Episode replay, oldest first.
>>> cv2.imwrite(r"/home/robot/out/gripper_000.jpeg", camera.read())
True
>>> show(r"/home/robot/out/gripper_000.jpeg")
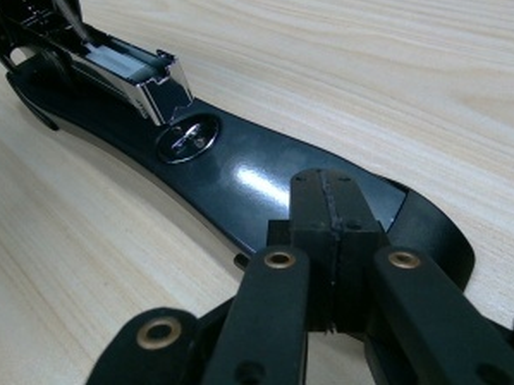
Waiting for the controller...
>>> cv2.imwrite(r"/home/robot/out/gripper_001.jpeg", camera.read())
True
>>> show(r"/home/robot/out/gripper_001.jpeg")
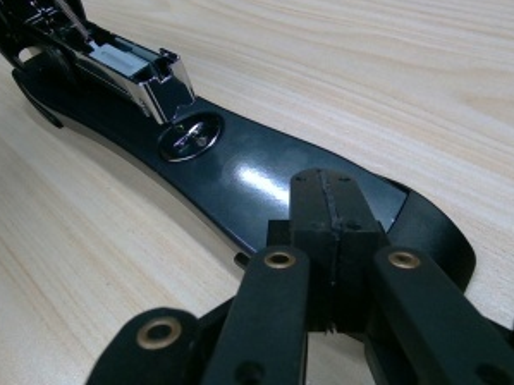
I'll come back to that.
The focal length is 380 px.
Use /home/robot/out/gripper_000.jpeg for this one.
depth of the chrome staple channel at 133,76 Estimated at 0.129 m.
